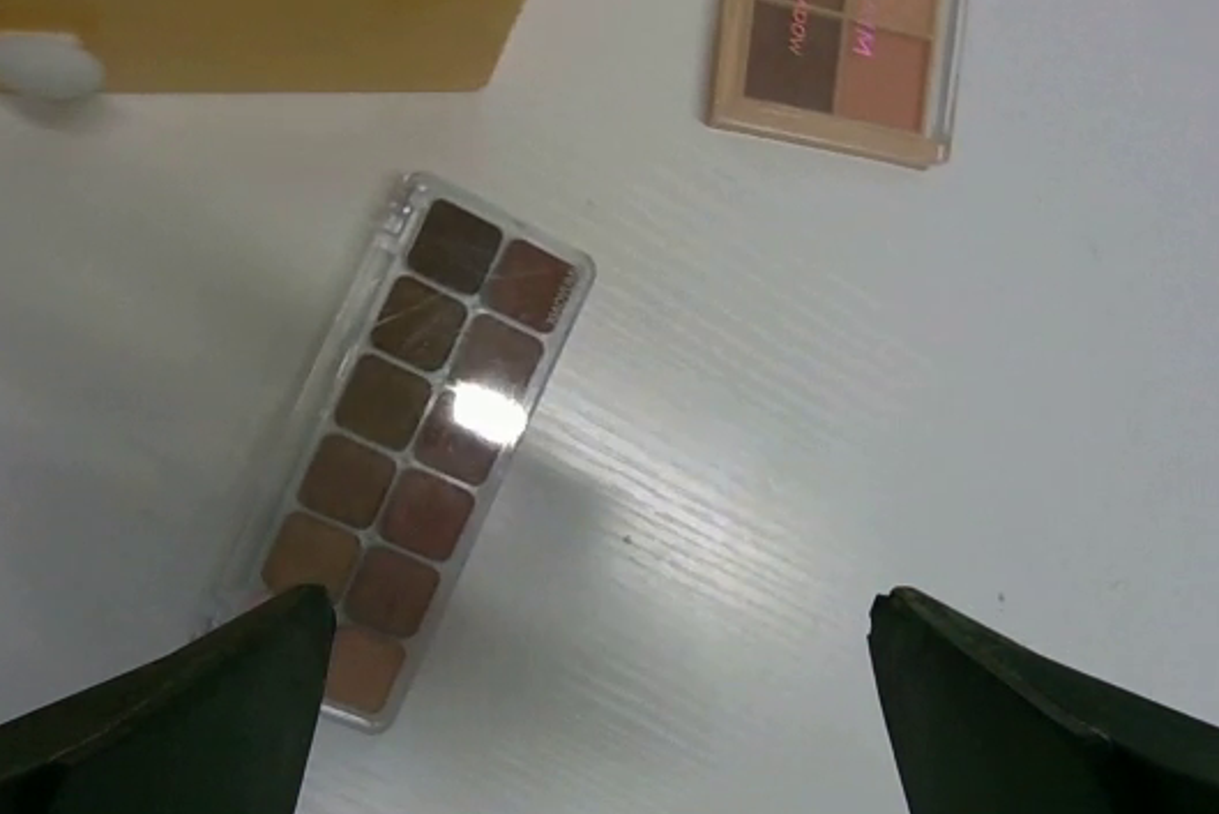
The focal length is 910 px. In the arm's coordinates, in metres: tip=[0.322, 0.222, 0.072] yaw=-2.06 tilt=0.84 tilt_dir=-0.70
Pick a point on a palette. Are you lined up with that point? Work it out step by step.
Palette: at (842, 1)
Spot straight below the gripper: (525, 541)
Gap right in the picture: about 0.086 m
Gap up in the picture: about 0.143 m
Picture right, in the arm's axes = (cos(yaw), sin(yaw)) = (cos(-2.06), sin(-2.06)) = (-0.470, -0.883)
Picture up, in the arm's axes = (-sin(yaw), cos(yaw)) = (0.883, -0.470)
Move = gap right * picture right + gap up * picture up = 0.086 * (-0.470, -0.883) + 0.143 * (0.883, -0.470) = (0.086, -0.143) m
Target = tip + move = (0.322, 0.222) + (0.086, -0.143) = (0.408, 0.079) m
Distance to move = sqrt(0.086^2 + (-0.143)^2) = 0.167 m
Lined up (within 0.02 m)? 0.167 >= 0.02, so no
